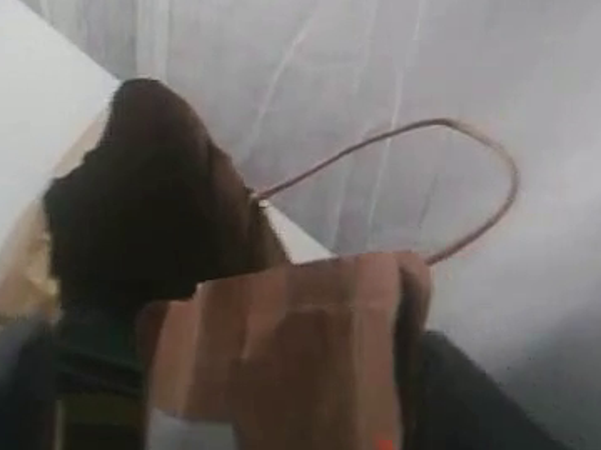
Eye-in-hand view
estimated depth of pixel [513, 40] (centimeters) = 59
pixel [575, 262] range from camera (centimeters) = 61
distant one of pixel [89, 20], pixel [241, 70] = pixel [89, 20]
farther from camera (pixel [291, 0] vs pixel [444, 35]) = pixel [291, 0]
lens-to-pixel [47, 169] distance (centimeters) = 67
